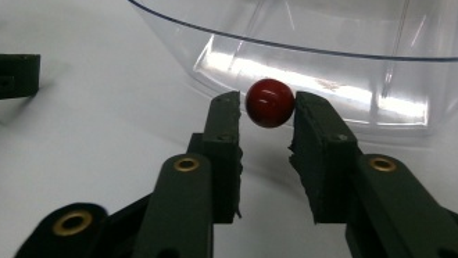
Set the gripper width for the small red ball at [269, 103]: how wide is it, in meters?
0.014 m
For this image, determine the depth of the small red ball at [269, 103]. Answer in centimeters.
8.9 cm
